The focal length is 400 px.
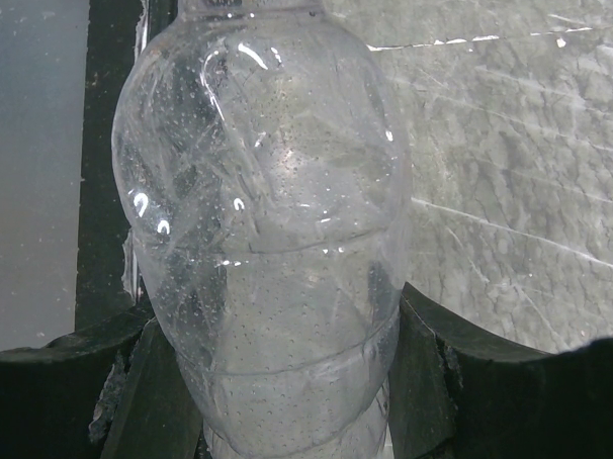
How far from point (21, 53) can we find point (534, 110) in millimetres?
429

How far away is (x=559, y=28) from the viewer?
277 mm

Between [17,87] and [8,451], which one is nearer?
[8,451]

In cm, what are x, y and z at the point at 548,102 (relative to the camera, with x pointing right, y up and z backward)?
(17.0, 8.9, -27.3)

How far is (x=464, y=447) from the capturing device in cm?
6.1

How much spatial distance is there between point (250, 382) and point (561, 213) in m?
0.271

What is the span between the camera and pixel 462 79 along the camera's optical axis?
28.5cm

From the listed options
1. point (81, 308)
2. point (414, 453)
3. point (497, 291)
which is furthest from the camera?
point (81, 308)

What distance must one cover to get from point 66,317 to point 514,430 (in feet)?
1.142

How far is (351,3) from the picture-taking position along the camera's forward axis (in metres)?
0.306

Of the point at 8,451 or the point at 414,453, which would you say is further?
the point at 414,453

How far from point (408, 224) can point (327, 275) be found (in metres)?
0.225

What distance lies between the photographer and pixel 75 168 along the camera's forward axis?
0.329m

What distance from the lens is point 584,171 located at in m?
0.265

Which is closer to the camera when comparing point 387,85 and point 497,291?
point 497,291

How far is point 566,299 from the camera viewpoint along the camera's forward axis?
259 millimetres

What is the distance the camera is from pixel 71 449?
6.2cm

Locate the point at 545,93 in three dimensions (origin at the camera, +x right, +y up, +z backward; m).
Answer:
(0.169, 0.096, -0.274)

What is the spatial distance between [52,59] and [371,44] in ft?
0.908

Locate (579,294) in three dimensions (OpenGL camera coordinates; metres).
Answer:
(0.180, -0.043, -0.258)

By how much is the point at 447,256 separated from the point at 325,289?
0.229 m

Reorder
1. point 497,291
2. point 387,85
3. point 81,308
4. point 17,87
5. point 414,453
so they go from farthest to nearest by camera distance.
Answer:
point 17,87
point 81,308
point 387,85
point 497,291
point 414,453

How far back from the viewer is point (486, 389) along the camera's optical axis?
48mm
